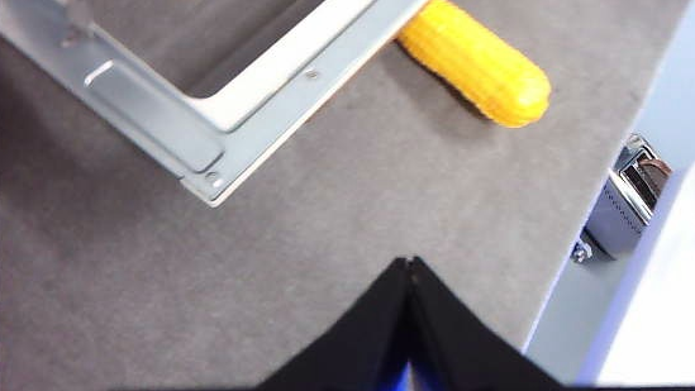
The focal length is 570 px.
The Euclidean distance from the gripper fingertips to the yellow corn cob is 10.7 inches.
